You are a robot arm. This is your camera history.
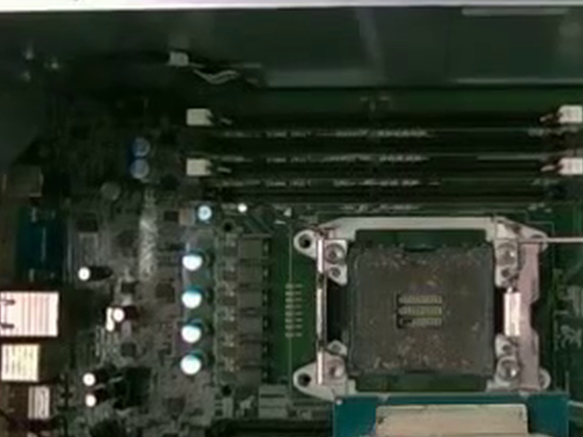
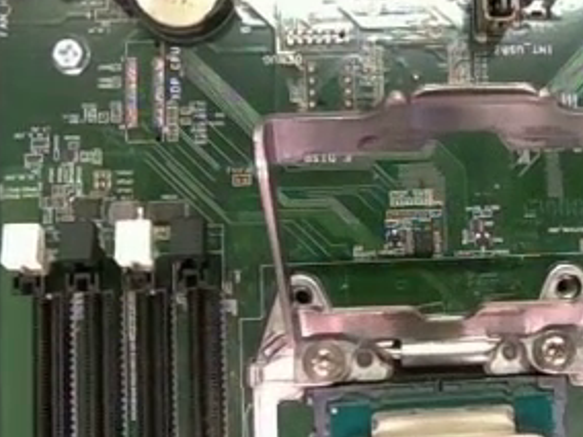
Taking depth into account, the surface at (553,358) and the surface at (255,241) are 0.065 m apart.
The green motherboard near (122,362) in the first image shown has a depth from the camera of 0.348 m.
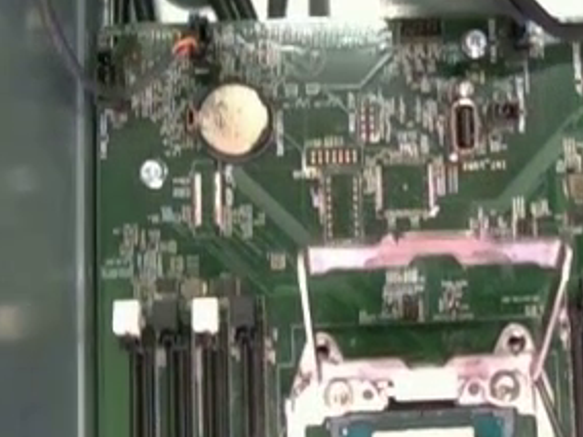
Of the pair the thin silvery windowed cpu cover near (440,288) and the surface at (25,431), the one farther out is the thin silvery windowed cpu cover near (440,288).
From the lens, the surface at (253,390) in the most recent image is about 0.234 m away.
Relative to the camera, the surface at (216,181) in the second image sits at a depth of 0.173 m.
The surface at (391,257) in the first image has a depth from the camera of 0.328 m.
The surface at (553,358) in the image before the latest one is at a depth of 0.161 m.
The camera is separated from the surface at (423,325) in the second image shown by 0.164 m.
